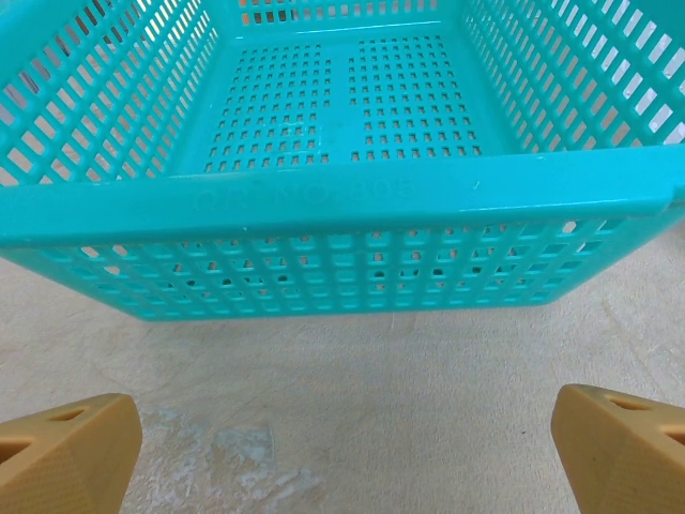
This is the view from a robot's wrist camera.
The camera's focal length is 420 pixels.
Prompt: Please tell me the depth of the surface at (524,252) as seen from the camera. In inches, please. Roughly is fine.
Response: about 5 in

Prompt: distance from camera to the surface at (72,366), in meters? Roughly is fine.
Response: about 0.18 m

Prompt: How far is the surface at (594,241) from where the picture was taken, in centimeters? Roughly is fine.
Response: about 12 cm

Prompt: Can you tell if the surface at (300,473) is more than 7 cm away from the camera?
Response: yes

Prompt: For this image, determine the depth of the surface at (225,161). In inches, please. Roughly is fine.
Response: about 10 in

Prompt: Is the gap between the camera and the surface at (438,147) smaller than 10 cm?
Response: no

